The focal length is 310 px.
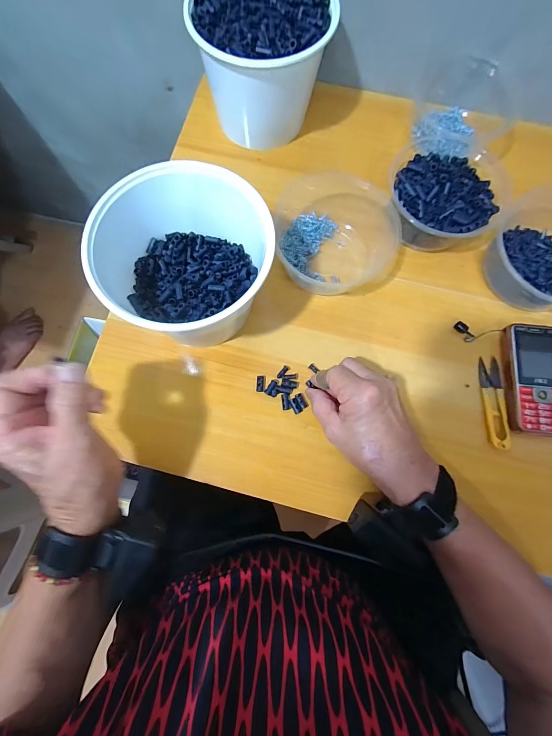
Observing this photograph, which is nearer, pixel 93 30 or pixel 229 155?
pixel 229 155

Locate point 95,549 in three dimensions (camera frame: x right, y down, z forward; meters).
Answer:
(-0.145, 0.147, 0.231)

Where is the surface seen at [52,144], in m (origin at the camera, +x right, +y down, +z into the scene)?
(-0.520, -0.513, 0.715)

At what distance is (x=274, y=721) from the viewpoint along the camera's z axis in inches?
7.81

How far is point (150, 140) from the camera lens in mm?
624

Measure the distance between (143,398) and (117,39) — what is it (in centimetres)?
58.4

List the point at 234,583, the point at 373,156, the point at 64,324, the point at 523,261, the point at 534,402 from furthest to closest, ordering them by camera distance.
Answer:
the point at 64,324 > the point at 373,156 > the point at 523,261 > the point at 534,402 > the point at 234,583

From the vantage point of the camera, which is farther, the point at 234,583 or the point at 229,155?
the point at 229,155

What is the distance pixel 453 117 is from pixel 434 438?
1.478 ft

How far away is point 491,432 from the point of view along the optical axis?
1.167 ft

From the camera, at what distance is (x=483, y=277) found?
41.1 centimetres

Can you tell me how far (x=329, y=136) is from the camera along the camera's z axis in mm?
464

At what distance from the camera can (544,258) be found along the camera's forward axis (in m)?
0.412

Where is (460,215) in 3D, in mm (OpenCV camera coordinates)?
(209, -171, 372)

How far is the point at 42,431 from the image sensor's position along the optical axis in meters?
0.209

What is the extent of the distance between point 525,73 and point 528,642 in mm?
668

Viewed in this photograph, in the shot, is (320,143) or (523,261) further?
(320,143)

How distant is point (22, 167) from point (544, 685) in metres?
1.290

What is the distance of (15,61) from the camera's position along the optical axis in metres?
0.565

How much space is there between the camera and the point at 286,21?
1.194ft

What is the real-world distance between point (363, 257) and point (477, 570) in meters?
0.353

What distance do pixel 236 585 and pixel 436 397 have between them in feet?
1.000

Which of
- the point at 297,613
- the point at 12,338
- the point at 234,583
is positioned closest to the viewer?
the point at 297,613
